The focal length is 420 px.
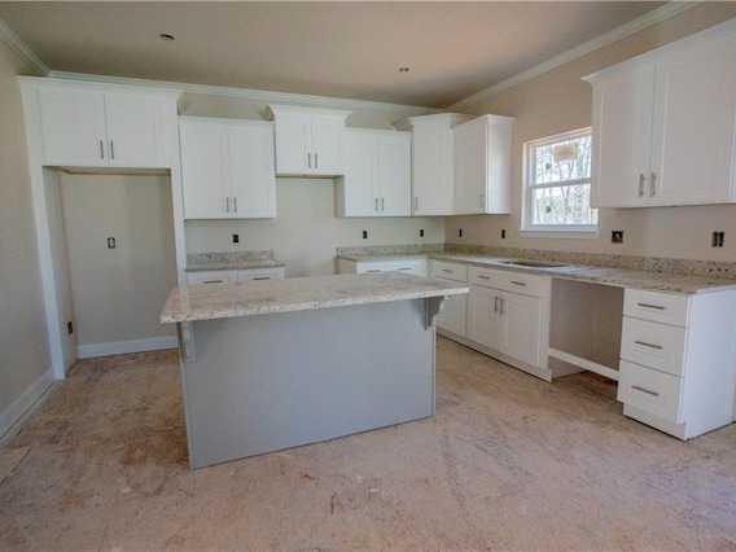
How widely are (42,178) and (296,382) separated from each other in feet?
9.15

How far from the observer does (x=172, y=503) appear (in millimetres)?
1972

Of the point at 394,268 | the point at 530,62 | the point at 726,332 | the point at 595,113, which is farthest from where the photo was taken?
the point at 394,268

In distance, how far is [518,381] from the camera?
337 cm

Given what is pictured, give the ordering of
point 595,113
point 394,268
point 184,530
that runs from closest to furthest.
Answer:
point 184,530 → point 595,113 → point 394,268

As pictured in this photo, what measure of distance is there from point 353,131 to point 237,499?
3.70m

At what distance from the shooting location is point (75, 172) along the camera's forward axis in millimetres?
3912

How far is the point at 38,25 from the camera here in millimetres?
2926

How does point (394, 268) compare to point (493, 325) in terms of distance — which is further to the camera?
point (394, 268)

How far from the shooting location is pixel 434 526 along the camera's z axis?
1.78 m

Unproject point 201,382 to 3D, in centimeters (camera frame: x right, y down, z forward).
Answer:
(-87, 56, 222)

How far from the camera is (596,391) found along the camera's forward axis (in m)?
3.13

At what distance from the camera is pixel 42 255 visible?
3452 mm

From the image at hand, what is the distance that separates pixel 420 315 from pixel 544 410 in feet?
3.61

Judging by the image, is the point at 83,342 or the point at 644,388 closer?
the point at 644,388

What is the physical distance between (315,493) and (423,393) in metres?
0.98

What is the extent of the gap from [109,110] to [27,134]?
610mm

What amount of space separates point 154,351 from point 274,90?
295 cm

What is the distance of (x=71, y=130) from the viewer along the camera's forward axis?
3.47 m

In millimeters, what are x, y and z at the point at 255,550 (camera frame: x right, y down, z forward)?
(-445, 1090, 1687)

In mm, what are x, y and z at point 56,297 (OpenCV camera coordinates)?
(-2595, 178, 3557)

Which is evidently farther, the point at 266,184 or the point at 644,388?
the point at 266,184

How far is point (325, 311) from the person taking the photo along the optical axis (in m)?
2.43
